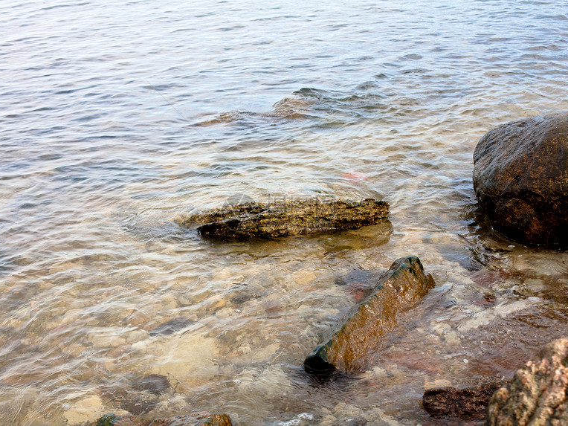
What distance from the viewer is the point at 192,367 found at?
3.64m

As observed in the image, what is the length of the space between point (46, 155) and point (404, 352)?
6717 mm

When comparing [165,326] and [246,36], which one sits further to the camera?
[246,36]

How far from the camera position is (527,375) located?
6.87 ft

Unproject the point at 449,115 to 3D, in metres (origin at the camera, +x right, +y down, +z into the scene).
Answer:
(2.90, -1.71, 8.52)

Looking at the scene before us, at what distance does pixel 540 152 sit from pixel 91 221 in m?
5.05

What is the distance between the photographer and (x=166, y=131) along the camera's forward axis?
28.7 feet

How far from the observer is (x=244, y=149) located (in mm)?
7794

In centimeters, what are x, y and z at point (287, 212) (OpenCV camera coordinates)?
(4, -1, 538)

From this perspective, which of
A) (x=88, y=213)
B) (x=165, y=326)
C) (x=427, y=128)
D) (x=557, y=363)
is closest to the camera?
(x=557, y=363)

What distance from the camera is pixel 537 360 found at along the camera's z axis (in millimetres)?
2114

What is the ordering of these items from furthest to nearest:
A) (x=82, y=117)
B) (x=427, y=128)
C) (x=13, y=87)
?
(x=13, y=87), (x=82, y=117), (x=427, y=128)

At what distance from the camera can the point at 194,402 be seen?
331 cm

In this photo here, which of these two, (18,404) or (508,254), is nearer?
(18,404)

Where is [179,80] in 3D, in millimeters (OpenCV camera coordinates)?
(-2471, -3130, 11411)

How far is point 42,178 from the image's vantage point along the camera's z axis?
708 cm

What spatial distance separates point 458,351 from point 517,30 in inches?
500

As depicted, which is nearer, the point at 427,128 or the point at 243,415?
the point at 243,415

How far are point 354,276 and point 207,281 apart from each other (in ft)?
4.68

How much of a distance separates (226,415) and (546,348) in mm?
1769

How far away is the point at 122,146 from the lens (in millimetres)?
8182

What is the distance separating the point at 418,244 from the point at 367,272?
786 millimetres

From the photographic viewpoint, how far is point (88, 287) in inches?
185
